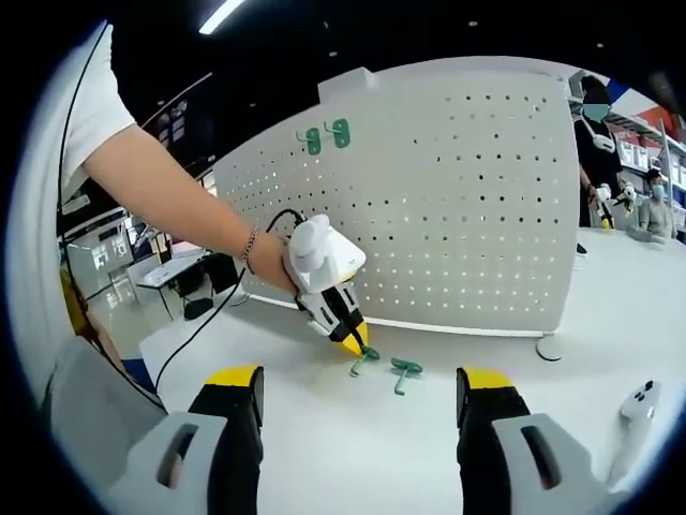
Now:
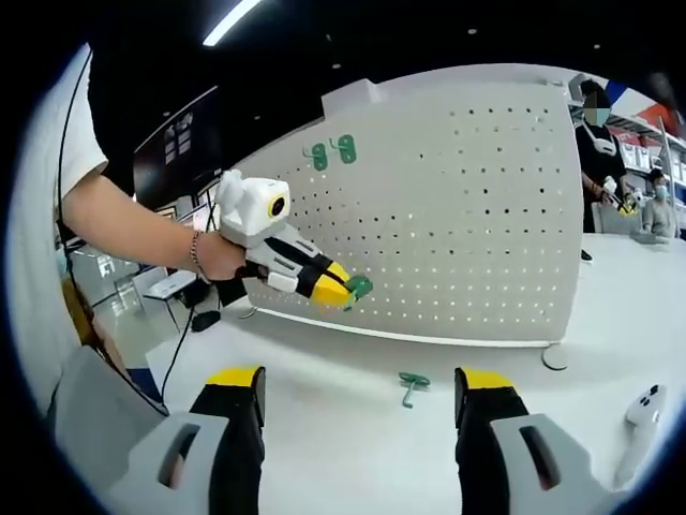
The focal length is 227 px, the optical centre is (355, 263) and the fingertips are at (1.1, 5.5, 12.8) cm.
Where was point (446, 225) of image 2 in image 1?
[440, 211]
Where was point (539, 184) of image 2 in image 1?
[536, 172]
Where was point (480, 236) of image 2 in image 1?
[475, 223]
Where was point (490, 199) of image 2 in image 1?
[485, 185]
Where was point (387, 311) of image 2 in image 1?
[379, 297]
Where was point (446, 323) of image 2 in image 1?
[439, 310]
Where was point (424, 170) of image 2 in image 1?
[419, 155]
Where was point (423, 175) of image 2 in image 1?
[417, 160]
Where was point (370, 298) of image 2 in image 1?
[362, 284]
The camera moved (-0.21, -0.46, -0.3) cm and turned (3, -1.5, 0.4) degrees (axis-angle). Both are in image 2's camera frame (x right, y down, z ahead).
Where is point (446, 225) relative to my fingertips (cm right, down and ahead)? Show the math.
Same point in image 1: (440, 211)
Lens distortion: small
Corrected for the turn = (440, 211) rotated by (-3, 1.5, -0.4) degrees = (446, 222)
Disparity in y = 222 − 225 = -3 px, too small to triangulate
Estimated depth ≈ 27.6 cm
Right of the camera ≈ 11.8 cm
Down from the camera ≈ -4.9 cm
From the fingertips = (right, down, depth) − fingertips = (11.8, -4.9, 27.6) − (1.1, 5.5, 12.8) = (10.7, -10.4, 14.8) cm
If I closed now, would that point be between the fingertips? no
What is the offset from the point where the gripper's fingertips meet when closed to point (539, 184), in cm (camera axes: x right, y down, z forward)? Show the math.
Same point in image 1: (536, 172)
Lens distortion: too large to triangulate
Estimated depth ≈ 19.5 cm
Right of the camera ≈ 22.3 cm
Down from the camera ≈ -9.6 cm
From the fingertips = (right, down, depth) − fingertips = (22.3, -9.6, 19.5) − (1.1, 5.5, 12.8) = (21.2, -15.1, 6.7) cm
If I closed now, would that point be between the fingertips? no
